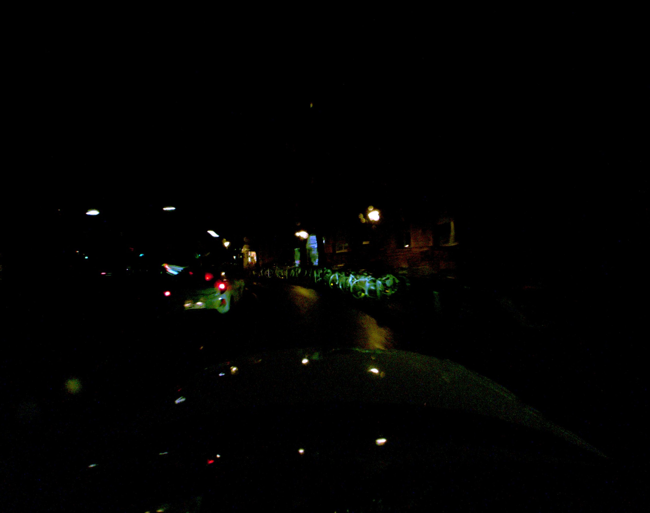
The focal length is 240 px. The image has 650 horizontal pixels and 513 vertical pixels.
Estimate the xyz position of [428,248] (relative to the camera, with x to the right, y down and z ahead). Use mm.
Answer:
(5047, -319, 12370)

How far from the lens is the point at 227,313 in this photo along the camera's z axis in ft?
19.5

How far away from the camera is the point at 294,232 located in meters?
25.8

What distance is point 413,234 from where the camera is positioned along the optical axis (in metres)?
13.8

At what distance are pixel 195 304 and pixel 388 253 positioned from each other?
477 inches

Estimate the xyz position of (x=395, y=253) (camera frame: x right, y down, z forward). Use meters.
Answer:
(4.06, -0.12, 15.08)

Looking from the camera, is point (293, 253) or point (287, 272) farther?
point (293, 253)

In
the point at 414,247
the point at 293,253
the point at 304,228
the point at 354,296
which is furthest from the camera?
the point at 293,253

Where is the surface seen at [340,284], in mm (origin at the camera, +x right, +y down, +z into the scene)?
(456, 1164, 9838)

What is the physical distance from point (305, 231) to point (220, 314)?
18.1 metres

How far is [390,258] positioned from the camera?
1551 centimetres

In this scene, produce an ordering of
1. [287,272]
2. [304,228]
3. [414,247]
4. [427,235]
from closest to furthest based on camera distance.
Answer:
[427,235] → [414,247] → [287,272] → [304,228]

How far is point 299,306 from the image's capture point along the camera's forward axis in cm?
780

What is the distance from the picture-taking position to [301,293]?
10372mm

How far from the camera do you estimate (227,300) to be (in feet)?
19.8

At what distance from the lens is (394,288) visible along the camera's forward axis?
893cm

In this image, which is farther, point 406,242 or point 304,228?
point 304,228

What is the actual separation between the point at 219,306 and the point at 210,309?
0.20 metres

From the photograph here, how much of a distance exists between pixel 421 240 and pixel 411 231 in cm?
104

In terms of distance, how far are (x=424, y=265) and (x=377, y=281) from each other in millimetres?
5442

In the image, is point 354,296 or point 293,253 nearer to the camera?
point 354,296

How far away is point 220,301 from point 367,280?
474 cm

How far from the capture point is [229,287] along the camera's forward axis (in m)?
6.38
